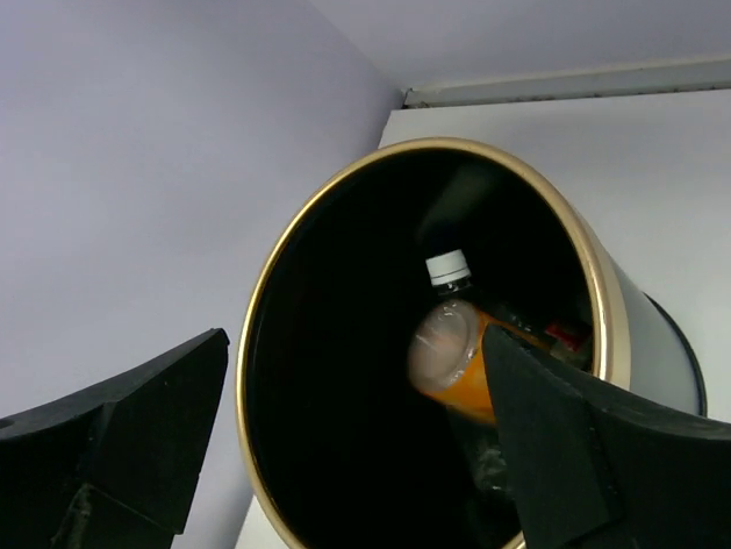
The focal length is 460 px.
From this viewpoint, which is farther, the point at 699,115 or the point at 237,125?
the point at 237,125

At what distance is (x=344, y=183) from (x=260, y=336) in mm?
114

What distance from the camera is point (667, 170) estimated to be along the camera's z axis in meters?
0.413

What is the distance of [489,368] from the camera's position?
141mm

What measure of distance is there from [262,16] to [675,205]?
489 mm

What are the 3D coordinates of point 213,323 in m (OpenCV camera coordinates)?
(-0.191, 0.062, 0.576)

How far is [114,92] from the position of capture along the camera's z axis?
17.95 inches

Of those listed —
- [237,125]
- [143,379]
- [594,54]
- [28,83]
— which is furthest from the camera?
[237,125]

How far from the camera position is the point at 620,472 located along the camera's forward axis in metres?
0.068

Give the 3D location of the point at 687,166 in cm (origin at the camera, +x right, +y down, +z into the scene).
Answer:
(28.8, -9.6, 40.3)

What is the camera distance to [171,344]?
0.543m

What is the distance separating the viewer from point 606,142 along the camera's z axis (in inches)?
18.12

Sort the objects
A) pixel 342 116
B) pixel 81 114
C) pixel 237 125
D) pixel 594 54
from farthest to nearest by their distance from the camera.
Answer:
pixel 342 116
pixel 237 125
pixel 594 54
pixel 81 114

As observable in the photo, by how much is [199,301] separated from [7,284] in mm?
188

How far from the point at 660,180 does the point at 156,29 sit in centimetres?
51.6

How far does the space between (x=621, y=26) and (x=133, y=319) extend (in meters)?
0.584

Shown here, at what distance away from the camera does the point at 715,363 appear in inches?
13.66

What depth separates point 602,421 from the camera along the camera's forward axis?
2.89 inches

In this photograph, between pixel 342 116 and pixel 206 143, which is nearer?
pixel 206 143

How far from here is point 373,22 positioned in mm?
575

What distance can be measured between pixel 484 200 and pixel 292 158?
0.387m

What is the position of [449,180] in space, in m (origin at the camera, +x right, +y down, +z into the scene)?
(0.050, -0.056, 0.275)

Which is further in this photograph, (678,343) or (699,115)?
(699,115)
